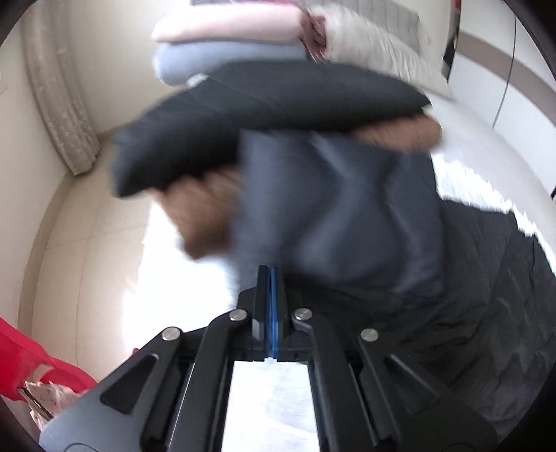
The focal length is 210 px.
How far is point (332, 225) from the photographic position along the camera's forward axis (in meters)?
0.11

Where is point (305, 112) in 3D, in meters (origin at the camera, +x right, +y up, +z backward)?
(0.037, 0.114, -0.194)

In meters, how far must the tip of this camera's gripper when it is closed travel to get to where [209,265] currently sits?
0.07

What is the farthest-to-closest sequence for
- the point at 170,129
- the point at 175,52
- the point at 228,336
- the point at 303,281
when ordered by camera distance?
1. the point at 175,52
2. the point at 170,129
3. the point at 303,281
4. the point at 228,336

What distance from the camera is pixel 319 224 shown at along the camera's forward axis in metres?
0.12

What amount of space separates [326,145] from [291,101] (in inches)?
3.90

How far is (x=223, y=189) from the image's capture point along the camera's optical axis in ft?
0.51

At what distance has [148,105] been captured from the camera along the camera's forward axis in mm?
1182

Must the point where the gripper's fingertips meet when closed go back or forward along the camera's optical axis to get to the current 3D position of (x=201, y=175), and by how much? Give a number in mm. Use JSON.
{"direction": "forward", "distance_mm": 38}

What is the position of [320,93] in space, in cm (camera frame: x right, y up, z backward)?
(5.8, 14.7, -20.3)

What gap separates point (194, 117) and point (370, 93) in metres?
0.23

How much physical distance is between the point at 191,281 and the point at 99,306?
92.9 centimetres

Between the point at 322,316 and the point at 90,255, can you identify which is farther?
the point at 90,255

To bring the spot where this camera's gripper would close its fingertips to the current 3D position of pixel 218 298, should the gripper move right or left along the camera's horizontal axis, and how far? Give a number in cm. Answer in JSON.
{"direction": "left", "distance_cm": 4.1}

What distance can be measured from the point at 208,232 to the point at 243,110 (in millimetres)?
118

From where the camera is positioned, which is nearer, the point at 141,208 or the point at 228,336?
the point at 228,336

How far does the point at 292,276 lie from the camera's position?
0.386 feet

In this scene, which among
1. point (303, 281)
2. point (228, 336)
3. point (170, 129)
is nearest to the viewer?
point (228, 336)

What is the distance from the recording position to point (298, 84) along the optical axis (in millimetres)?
210

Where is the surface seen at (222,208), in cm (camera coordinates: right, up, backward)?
(-3.2, 1.0, -14.5)

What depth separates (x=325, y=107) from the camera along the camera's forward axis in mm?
201

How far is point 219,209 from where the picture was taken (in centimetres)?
14.4

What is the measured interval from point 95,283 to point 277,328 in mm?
1096

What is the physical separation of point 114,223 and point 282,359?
3.952 ft

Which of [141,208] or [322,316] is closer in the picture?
[322,316]

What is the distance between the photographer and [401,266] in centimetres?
11.0

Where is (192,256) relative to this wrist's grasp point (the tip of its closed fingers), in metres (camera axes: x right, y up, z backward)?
(-0.055, 0.011, -0.014)
